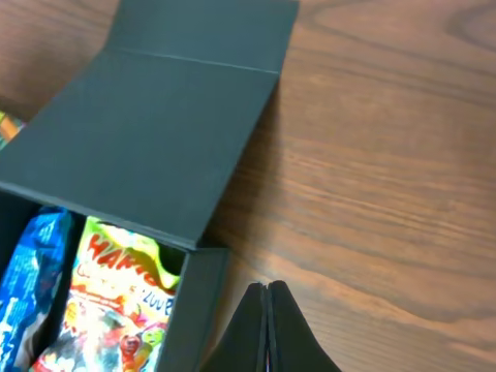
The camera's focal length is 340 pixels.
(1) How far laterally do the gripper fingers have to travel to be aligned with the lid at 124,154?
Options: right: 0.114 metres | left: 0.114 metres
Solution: left: 0.114 metres
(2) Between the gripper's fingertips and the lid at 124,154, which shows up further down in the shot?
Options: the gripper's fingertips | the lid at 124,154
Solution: the gripper's fingertips
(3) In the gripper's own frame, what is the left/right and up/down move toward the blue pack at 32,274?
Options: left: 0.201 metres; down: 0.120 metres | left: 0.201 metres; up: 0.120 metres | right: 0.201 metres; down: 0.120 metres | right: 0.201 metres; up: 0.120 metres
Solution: left: 0.201 metres; down: 0.120 metres
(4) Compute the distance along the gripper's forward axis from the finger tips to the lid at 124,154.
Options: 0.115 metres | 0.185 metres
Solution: 0.185 metres
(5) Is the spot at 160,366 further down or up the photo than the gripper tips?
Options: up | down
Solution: down
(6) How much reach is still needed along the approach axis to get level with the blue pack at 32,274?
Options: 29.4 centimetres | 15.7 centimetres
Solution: 15.7 centimetres
